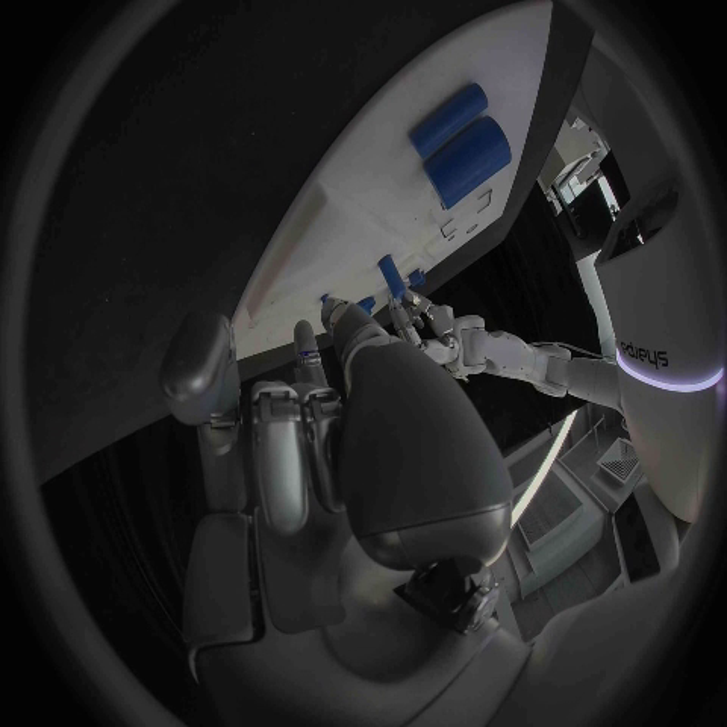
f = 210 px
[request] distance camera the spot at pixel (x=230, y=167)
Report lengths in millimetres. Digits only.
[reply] 60
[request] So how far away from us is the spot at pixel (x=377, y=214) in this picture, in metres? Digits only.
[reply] 0.142
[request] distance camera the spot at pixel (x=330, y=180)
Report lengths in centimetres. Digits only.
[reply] 9.2
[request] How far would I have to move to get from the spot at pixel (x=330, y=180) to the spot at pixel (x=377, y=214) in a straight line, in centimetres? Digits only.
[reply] 6.0
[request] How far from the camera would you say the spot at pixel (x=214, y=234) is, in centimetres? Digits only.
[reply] 8.2
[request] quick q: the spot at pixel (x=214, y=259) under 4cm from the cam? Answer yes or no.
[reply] No
